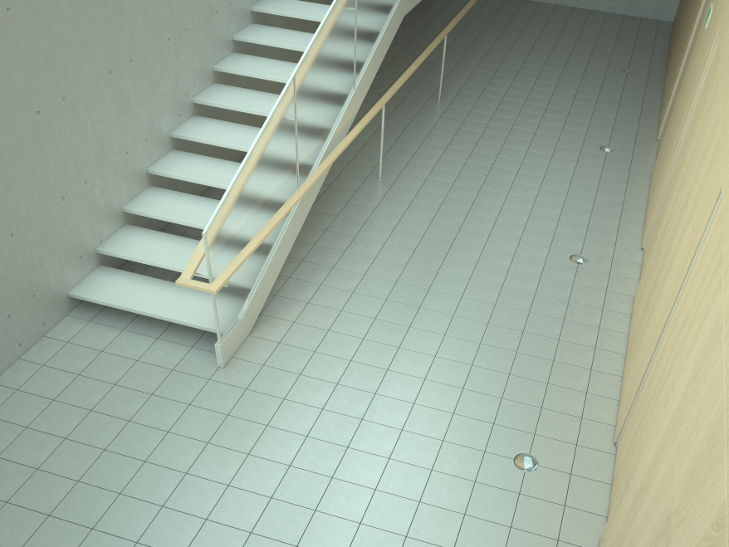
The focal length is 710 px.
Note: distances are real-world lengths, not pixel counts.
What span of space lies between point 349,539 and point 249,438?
46.5 inches

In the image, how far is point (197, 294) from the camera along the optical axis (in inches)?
251

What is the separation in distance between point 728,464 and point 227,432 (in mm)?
3724

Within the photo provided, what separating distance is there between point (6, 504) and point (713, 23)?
720cm

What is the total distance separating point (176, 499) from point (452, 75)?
29.1 feet

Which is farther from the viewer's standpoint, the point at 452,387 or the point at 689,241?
the point at 452,387

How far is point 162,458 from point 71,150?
271cm

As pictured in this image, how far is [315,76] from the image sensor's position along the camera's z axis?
265 inches

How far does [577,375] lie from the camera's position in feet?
19.3

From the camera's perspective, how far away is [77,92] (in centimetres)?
623

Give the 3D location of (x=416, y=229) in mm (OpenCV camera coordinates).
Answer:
(550, -435, 7864)

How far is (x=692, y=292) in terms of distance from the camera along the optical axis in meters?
4.12

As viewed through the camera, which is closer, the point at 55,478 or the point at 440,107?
the point at 55,478

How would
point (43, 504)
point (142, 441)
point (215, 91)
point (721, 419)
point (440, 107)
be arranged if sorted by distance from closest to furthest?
point (721, 419) → point (43, 504) → point (142, 441) → point (215, 91) → point (440, 107)

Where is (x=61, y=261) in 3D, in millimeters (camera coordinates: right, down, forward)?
(-2514, -77, 6213)

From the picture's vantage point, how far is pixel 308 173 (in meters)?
6.96

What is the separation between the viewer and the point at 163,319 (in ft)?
20.0

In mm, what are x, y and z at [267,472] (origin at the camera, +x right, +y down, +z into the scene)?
(-691, 1367, 4829)

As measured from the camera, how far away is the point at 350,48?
7.47 m

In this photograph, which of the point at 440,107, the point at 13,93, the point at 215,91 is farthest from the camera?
the point at 440,107

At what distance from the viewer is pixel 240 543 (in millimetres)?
4293

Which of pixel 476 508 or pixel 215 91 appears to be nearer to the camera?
pixel 476 508

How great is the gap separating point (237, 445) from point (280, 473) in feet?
1.40
